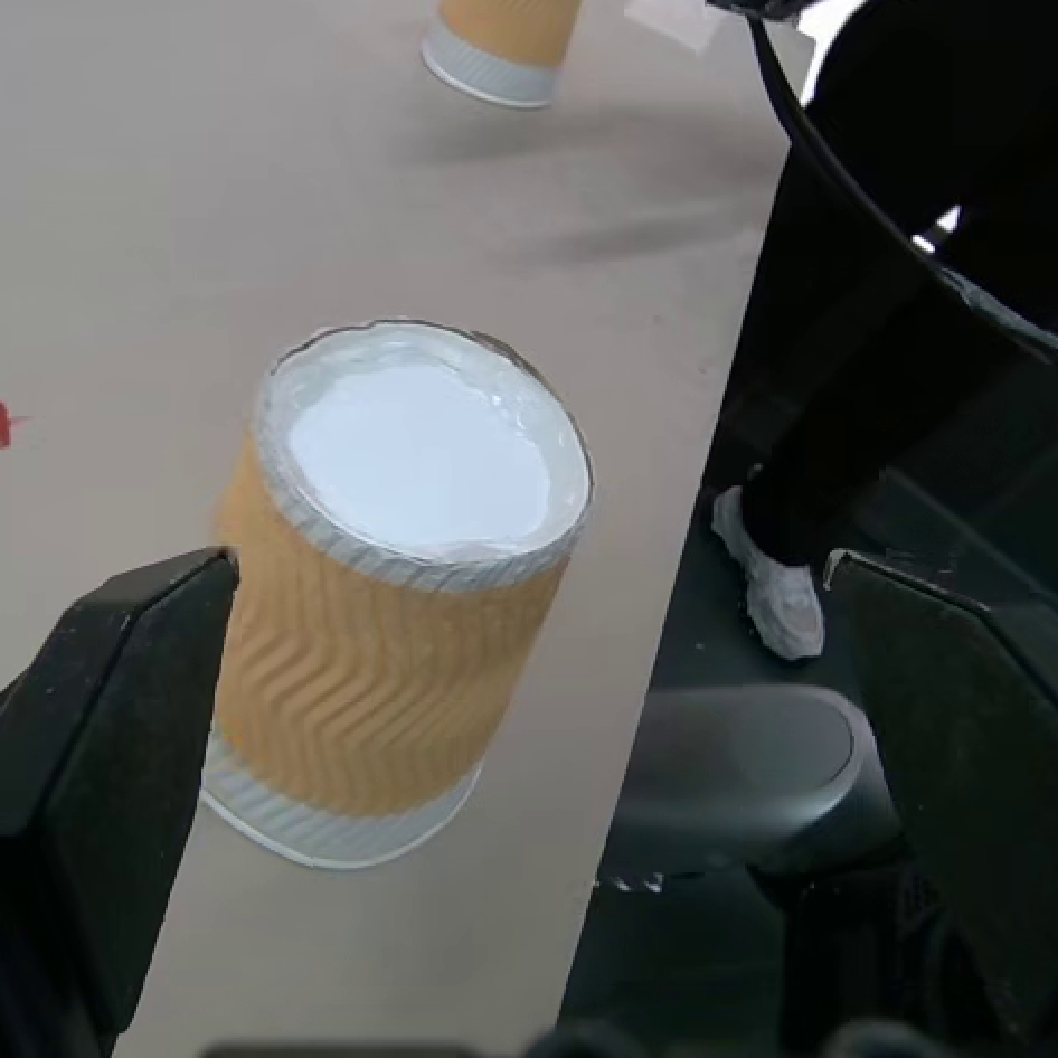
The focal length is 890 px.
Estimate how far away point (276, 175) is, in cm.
31.6
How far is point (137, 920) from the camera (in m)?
0.074
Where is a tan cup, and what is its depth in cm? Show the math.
Pixel: (497, 39)
Endpoints: (423, 45), (567, 45)
Apparent size = 567 - 423 = 144 px
Physical size ≈ 6.7 cm
Distance = focal length × physical size / apparent size = 890 × 6.7 / 144 = 41.4 cm
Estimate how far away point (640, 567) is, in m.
0.242
